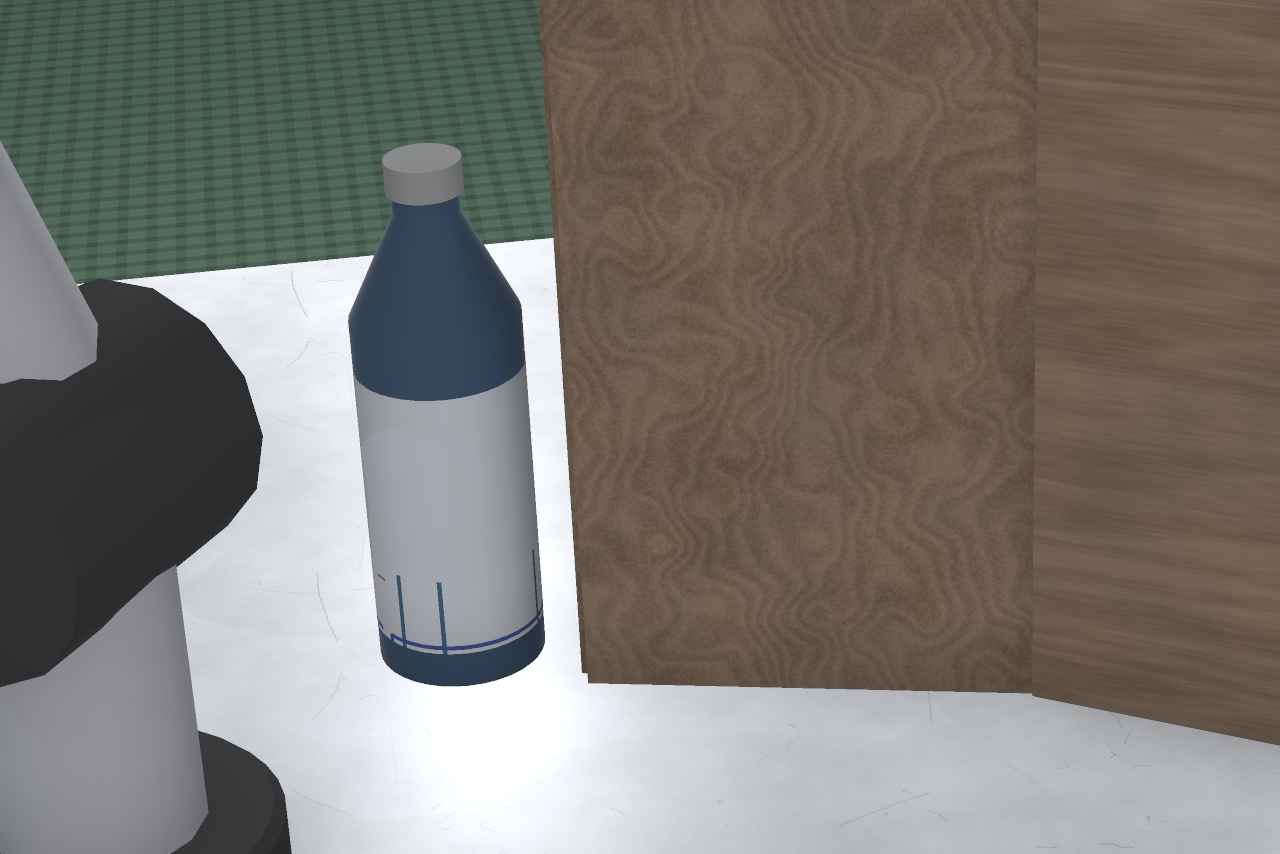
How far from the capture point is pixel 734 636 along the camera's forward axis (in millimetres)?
1239

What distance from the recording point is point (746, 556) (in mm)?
1222

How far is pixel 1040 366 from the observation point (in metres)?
1.16

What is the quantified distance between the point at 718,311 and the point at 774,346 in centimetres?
2.5

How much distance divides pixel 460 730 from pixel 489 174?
2343mm

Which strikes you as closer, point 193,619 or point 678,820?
point 678,820

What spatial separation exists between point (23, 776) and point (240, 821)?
8.2 centimetres

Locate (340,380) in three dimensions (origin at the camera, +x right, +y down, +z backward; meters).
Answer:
(-0.143, -0.022, -1.514)

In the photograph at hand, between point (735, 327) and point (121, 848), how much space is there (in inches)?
11.58

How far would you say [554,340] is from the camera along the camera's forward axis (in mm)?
1542

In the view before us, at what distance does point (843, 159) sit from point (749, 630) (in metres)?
0.20

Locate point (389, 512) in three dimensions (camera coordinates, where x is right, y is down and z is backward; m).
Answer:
(-0.097, 0.033, -1.233)

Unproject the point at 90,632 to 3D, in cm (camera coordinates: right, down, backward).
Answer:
(-18.0, 6.7, -103.7)

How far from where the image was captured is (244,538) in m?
1.38

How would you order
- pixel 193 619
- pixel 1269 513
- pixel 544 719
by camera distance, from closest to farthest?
pixel 1269 513
pixel 544 719
pixel 193 619

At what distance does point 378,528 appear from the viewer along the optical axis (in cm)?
124.4

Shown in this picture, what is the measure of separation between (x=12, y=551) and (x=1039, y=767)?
402 mm

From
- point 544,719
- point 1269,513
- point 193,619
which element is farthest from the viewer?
point 193,619

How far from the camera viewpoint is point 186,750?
110.0cm

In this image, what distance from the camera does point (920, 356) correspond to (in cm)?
117.4

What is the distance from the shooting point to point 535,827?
1169 millimetres

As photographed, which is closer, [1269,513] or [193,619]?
[1269,513]

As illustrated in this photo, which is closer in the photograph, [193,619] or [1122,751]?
[1122,751]
